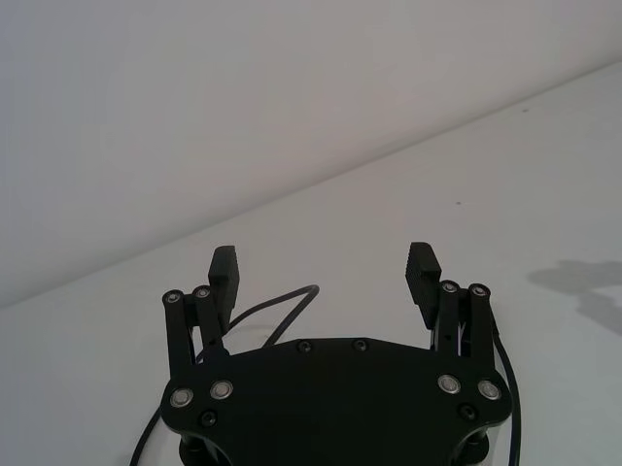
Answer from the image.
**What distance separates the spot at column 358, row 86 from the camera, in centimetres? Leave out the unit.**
55.1

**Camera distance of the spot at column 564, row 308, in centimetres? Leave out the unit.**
30.3

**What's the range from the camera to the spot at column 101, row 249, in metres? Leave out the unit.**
0.530

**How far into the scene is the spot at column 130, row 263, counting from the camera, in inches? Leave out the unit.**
21.3

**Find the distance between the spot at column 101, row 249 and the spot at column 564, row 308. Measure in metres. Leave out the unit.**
0.545

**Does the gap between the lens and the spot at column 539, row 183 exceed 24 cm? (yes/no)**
yes

